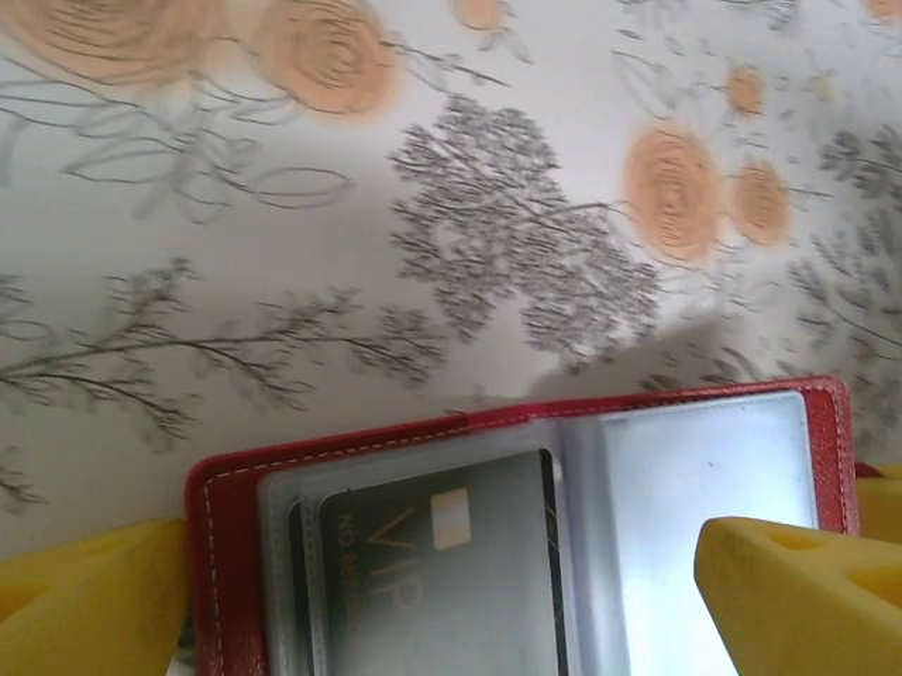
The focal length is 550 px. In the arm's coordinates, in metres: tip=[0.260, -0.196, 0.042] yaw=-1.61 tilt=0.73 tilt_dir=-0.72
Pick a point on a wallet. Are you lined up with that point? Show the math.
Wallet: at (512, 541)
Spot straight below the gripper: (441, 528)
Offset right in the picture ≈ 0.016 m
Offset up in the picture ≈ -0.005 m
Picture right, in the arm's axes = (cos(yaw), sin(yaw)) = (cos(-1.61), sin(-1.61)) = (-0.039, -0.999)
Picture up, in the arm's axes = (-sin(yaw), cos(yaw)) = (0.999, -0.039)
Move = offset right × picture right + offset up × picture up = 0.016 × (-0.039, -0.999) + (-0.005) × (0.999, -0.039) = (-0.006, -0.016) m
New position = tip + move = (0.260, -0.196) + (-0.006, -0.016) = (0.254, -0.212) m
Length of the move = √((-0.006)² + (-0.016)²) = 0.017 m
Lined up (within 0.02 m)? 0.017 < 0.02, so yes
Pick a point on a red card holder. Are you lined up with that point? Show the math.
Red card holder: at (220, 492)
Spot straight below the gripper: (441, 528)
Offset right in the picture ≈ -0.037 m
Offset up in the picture ≈ 0.009 m
Picture right, in the arm's axes = (cos(yaw), sin(yaw)) = (cos(-1.61), sin(-1.61)) = (-0.039, -0.999)
Picture up, in the arm's axes = (-sin(yaw), cos(yaw)) = (0.999, -0.039)
Move = offset right × picture right + offset up × picture up = -0.037 × (-0.039, -0.999) + 0.009 × (0.999, -0.039) = (0.010, 0.037) m
New position = tip + move = (0.260, -0.196) + (0.010, 0.037) = (0.270, -0.159) m
Length of the move = √(0.010² + 0.037²) = 0.038 m
Lined up (within 0.02 m)? 0.038 ≥ 0.02, so no
